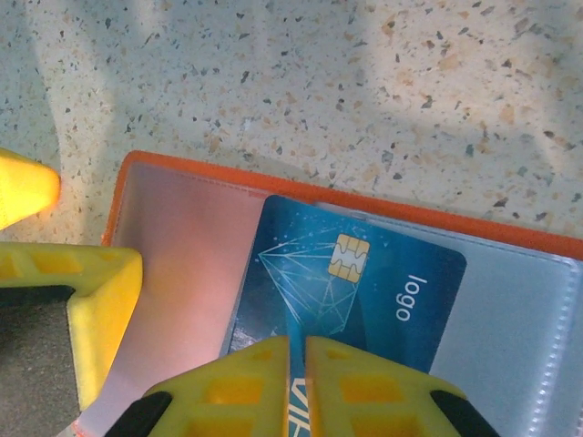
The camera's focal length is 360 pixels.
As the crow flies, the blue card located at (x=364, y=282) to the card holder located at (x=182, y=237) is 0.060 m.
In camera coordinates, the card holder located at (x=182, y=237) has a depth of 0.115 m.
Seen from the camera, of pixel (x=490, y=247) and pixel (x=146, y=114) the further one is pixel (x=146, y=114).
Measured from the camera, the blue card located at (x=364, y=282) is 0.089 m away.
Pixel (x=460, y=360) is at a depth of 0.081 m.
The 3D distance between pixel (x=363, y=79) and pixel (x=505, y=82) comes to 0.036 m.
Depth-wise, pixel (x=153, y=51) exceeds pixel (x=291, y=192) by 0.032 m.
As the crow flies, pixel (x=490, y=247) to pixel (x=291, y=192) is 0.052 m.
